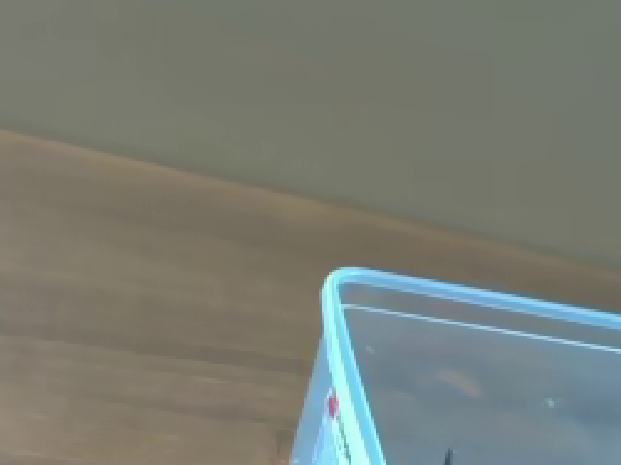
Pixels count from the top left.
less depth (the surface at 127,238 vs the plain beige wall seen at 533,18): the surface at 127,238
the surface at 597,354 z-depth: 358 millimeters
distance camera to the surface at 246,164: 627 millimeters
more distant: the surface at 434,392 or the surface at 372,176: the surface at 372,176
depth at the surface at 171,110: 604 millimeters
camera-to-surface at 345,201 distance: 645 millimeters
the surface at 171,110 distance from the plain beige wall seen at 533,18: 272 millimeters
